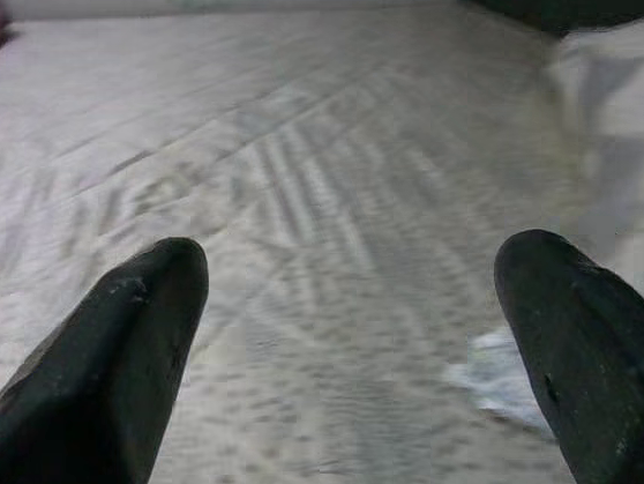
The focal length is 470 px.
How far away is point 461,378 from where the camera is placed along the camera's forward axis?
0.339 m

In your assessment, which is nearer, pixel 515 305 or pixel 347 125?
pixel 515 305

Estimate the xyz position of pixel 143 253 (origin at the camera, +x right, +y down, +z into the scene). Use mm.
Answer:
(-33, 2, 87)

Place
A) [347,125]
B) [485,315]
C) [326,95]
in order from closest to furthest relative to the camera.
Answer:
[485,315] → [347,125] → [326,95]

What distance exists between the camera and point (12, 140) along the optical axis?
624 millimetres

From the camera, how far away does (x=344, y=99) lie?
2.472 feet

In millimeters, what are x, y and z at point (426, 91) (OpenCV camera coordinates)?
(178, -256, 793)

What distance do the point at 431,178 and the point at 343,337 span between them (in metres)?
0.274

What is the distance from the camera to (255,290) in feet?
1.341

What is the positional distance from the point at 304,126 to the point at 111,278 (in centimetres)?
62.2

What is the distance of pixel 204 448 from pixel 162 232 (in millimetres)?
240

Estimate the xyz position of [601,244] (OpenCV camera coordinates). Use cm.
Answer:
(24.4, 0.2, 40.4)

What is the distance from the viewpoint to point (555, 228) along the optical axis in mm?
492

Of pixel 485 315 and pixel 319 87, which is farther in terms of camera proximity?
pixel 319 87

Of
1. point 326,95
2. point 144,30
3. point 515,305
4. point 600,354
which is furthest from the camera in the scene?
point 144,30

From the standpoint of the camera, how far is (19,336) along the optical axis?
0.367 meters

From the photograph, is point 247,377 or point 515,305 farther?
point 247,377

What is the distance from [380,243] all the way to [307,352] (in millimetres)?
153

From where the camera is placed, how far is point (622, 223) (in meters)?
0.384

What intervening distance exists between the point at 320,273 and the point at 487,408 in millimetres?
179

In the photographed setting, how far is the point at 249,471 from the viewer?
28.7 centimetres

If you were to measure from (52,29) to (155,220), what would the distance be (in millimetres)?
806

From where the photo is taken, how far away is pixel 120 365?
0.201 feet
